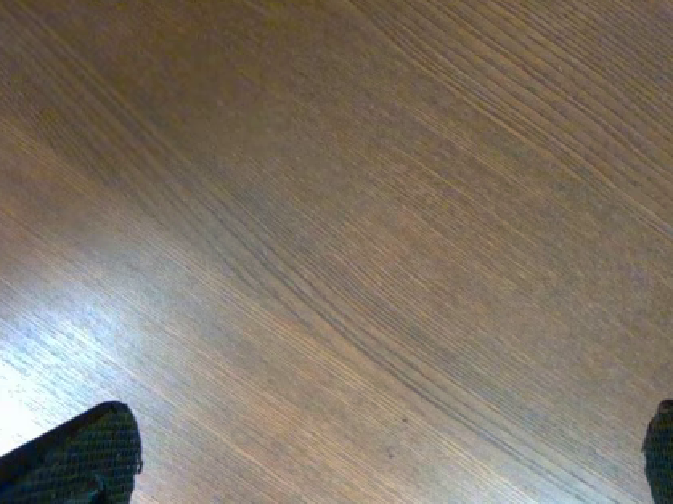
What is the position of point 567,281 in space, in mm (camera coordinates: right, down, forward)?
(135, 18, 292)

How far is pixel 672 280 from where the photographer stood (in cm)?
27.8

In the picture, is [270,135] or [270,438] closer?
[270,135]

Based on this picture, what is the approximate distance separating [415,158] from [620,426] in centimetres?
20.5

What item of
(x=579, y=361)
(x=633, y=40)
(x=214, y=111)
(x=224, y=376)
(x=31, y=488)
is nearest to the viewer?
(x=31, y=488)

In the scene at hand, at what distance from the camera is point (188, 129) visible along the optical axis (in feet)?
1.073

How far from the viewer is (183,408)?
1.187 ft

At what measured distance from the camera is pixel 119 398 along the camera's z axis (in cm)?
37.1

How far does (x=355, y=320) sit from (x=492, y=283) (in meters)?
0.086

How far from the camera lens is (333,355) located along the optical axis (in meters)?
0.331

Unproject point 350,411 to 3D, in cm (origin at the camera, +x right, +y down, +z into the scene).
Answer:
(1.0, 10.2, 33.6)

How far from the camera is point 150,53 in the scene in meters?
0.324

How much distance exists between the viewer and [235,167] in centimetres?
32.5

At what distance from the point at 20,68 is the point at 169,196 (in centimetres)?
12.3

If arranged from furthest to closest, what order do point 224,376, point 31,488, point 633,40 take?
point 224,376 → point 633,40 → point 31,488

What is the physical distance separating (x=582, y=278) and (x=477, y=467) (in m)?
0.137

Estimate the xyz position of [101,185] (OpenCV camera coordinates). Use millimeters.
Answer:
(-146, -42, 346)

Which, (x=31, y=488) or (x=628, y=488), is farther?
(x=628, y=488)

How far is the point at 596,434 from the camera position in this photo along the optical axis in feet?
0.995

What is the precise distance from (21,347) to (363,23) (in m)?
0.312

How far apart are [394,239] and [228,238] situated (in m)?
0.103

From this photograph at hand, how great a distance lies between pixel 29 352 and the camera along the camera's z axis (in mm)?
380

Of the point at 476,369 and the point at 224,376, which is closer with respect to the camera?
the point at 476,369
